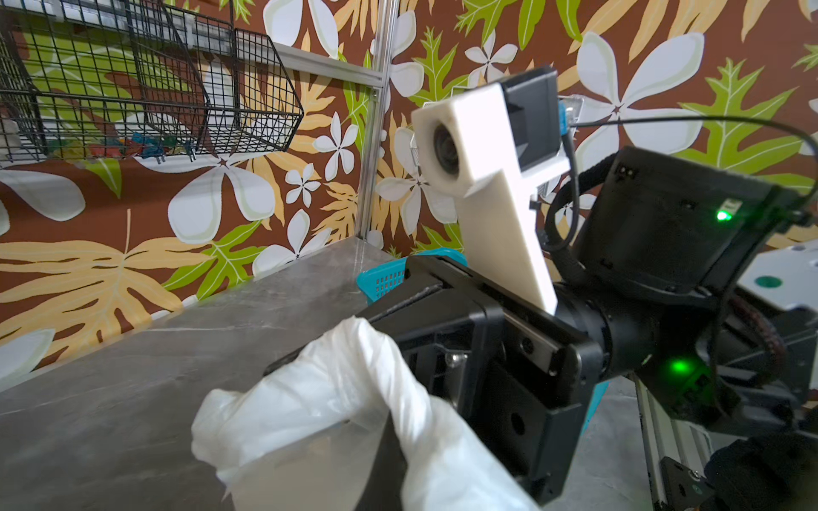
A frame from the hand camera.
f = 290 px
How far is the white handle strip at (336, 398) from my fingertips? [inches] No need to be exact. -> 1 in
